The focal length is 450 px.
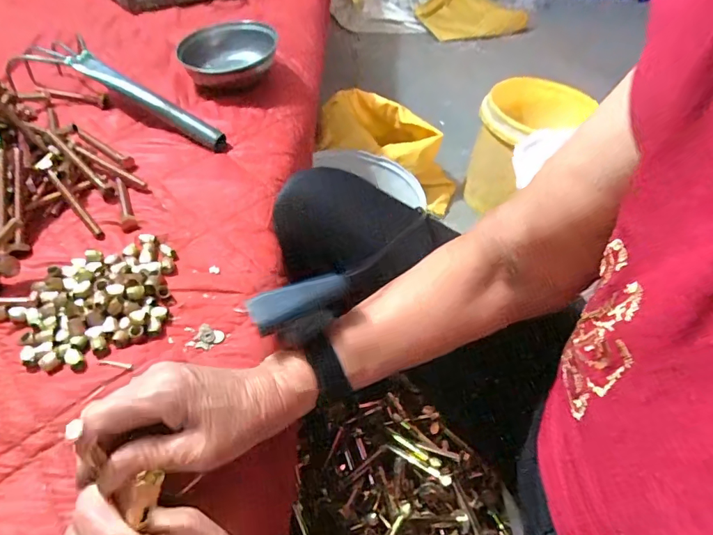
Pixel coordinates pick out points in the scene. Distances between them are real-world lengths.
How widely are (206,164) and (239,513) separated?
38.7cm

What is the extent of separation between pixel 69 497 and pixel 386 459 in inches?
14.21

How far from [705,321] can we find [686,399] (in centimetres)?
3.3

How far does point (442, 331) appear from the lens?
33.1cm

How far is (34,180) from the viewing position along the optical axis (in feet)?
1.44

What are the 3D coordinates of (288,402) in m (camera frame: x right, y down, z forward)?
(-0.045, 0.088, 0.283)

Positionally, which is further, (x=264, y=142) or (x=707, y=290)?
(x=264, y=142)

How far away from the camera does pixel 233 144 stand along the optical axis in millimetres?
540

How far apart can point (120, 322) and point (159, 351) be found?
0.04m

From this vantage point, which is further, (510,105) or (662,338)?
(510,105)

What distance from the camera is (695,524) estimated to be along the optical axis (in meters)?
0.18

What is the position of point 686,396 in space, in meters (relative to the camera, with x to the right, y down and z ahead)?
(0.134, 0.053, 0.191)

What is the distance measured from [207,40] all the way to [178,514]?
64.8cm

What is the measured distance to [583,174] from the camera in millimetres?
264

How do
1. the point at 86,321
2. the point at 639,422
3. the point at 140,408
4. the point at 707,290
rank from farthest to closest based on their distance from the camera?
the point at 86,321, the point at 140,408, the point at 639,422, the point at 707,290

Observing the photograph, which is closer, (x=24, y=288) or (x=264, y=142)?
(x=24, y=288)

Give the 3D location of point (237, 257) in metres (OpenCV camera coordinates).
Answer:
(-0.115, -0.009, 0.422)

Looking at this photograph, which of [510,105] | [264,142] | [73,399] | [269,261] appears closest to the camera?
[73,399]

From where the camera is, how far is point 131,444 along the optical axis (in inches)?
9.47

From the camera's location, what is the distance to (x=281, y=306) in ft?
0.99

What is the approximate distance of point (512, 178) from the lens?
114.3cm

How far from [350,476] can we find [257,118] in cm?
46.1

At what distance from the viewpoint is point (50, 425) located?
0.30 m
